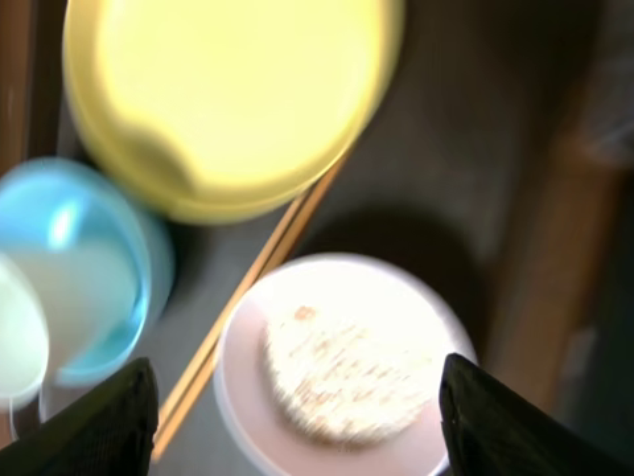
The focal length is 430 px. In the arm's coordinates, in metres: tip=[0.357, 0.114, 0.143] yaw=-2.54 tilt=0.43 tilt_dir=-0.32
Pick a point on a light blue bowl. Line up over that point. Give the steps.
Light blue bowl: pixel (54, 205)
Going straight down, the gripper lands at: (358, 284)
Offset right in the picture ≈ -0.183 m
Offset up in the picture ≈ 0.038 m
Picture right, in the arm's axes = (cos(yaw), sin(yaw)) = (cos(-2.54), sin(-2.54)) = (-0.824, -0.566)
Picture up, in the arm's axes = (-sin(yaw), cos(yaw)) = (0.566, -0.824)
Move = offset right * picture right + offset up * picture up = -0.183 * (-0.824, -0.566) + 0.038 * (0.566, -0.824) = (0.172, 0.072) m
Goal = tip + move = (0.357, 0.114) + (0.172, 0.072) = (0.529, 0.186) m
Distance to move = sqrt(0.172^2 + 0.072^2) = 0.186 m
Lined up to begin with (within 0.02 m)? 0.186 >= 0.02, so no
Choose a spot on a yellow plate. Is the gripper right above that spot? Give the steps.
Yellow plate: pixel (260, 86)
Going straight down, the gripper lands at: (358, 284)
Offset right in the picture ≈ -0.056 m
Offset up in the picture ≈ 0.104 m
Picture right, in the arm's axes = (cos(yaw), sin(yaw)) = (cos(-2.54), sin(-2.54)) = (-0.824, -0.566)
Picture up, in the arm's axes = (-sin(yaw), cos(yaw)) = (0.566, -0.824)
Move = offset right * picture right + offset up * picture up = -0.056 * (-0.824, -0.566) + 0.104 * (0.566, -0.824) = (0.105, -0.054) m
Goal = tip + move = (0.357, 0.114) + (0.105, -0.054) = (0.462, 0.060) m
Distance to move = sqrt(0.105^2 + (-0.054)^2) = 0.118 m
Lined up (within 0.02 m)? 0.118 >= 0.02, so no
